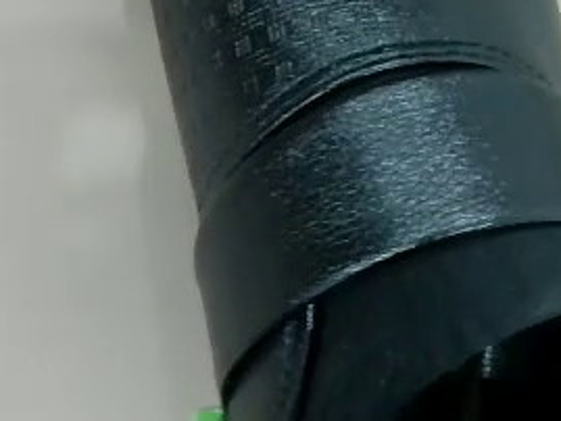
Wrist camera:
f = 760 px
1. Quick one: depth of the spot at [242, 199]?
10.7 cm.
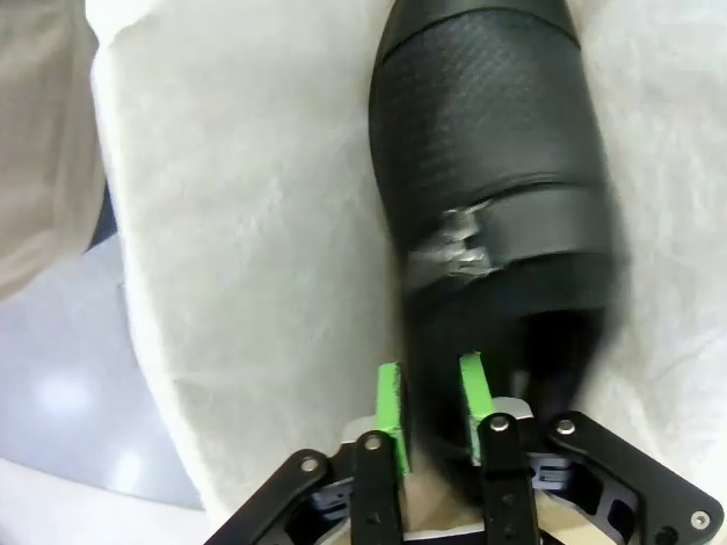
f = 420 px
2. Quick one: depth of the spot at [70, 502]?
169.1 cm.
